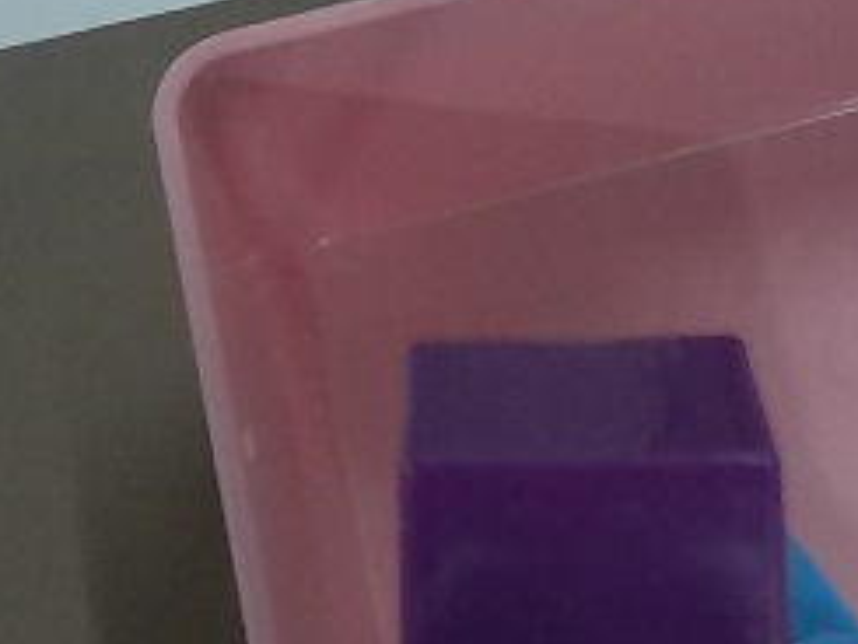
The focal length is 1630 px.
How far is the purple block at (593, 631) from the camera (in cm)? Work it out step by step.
Real span ≈ 2.6 cm
Edges: (404, 631), (786, 631)
Apparent span = 786 - 404 = 382 px
Distance from the camera = focal length · real span / apparent span = 1630 · 2.6 / 382 = 11.1 cm
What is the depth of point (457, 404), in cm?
12.3
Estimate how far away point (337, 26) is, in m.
0.280
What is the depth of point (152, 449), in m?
0.358
